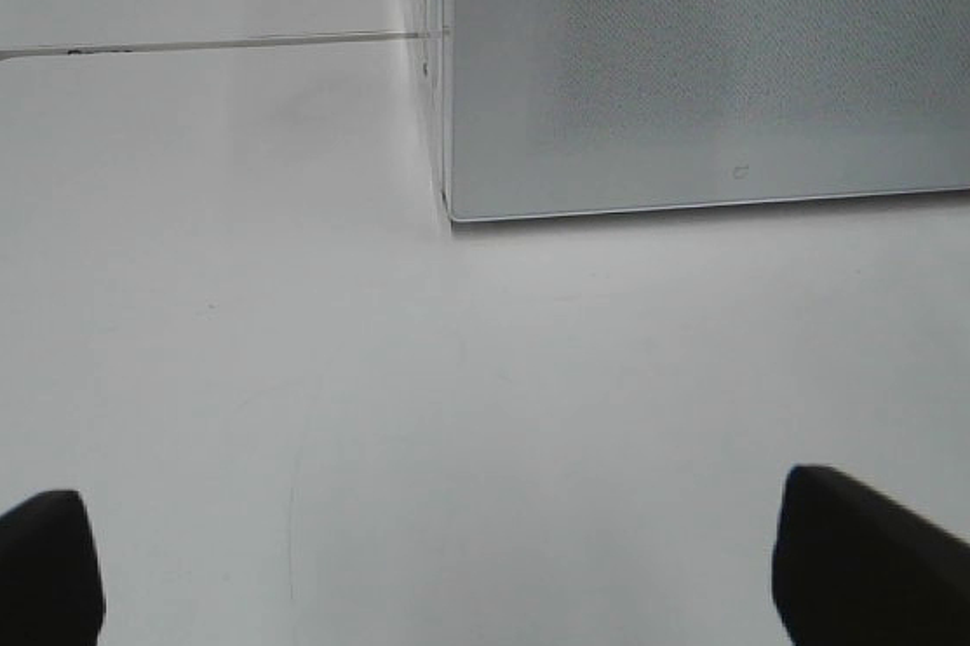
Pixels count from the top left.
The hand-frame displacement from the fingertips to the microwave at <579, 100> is 7.9 centimeters right, 4.2 centimeters up and 37.4 centimeters forward.
